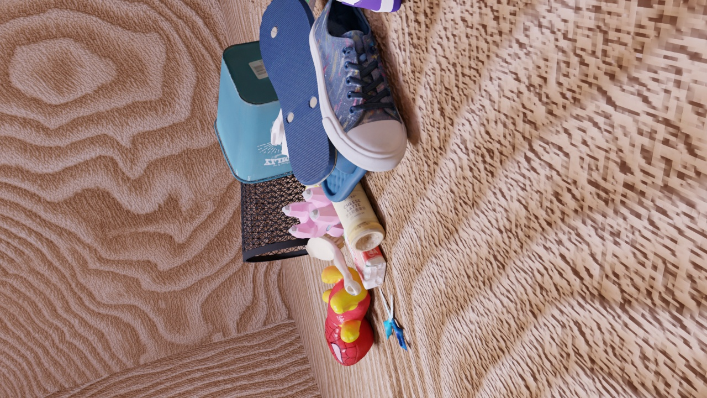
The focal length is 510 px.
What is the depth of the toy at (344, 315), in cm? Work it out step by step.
Opposite edges: (337, 267), (344, 365)
True size: about 19.6 cm
Apparent size = sqrt((344 - 337)^2 + (365 - 267)^2) = 98 px
Distance from the camera = focal length * true size / apparent size = 510 * 19.6 / 98 = 102.0 cm
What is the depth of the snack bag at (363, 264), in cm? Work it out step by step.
Opposite edges: (343, 234), (368, 289)
True size: about 10.2 cm
Apparent size = sqrt((368 - 343)^2 + (289 - 234)^2) = 60 px
Distance from the camera = focal length * true size / apparent size = 510 * 10.2 / 60 = 86.7 cm
